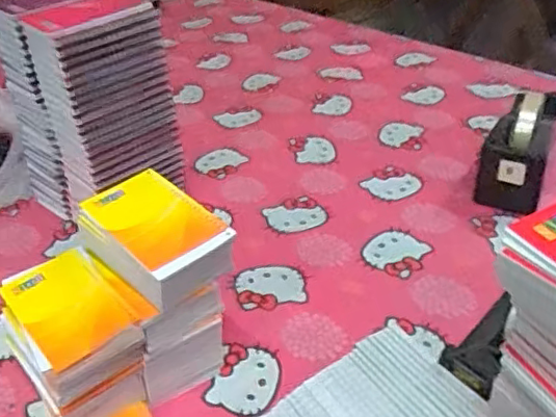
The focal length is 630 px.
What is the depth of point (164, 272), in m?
0.555
